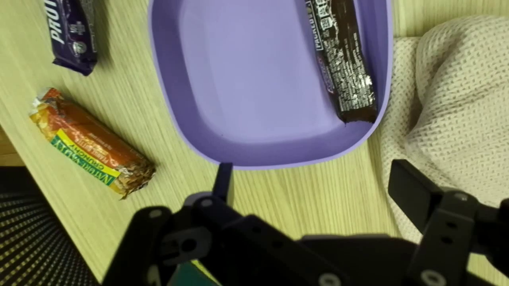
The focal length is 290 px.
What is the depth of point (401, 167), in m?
0.144
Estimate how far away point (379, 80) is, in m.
0.236
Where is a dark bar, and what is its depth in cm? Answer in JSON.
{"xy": [344, 63], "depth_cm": 22.4}
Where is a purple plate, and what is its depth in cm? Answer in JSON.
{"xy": [251, 76], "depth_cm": 26.2}
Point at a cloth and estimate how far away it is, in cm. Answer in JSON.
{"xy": [457, 111], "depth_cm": 19.9}
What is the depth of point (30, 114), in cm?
27.8
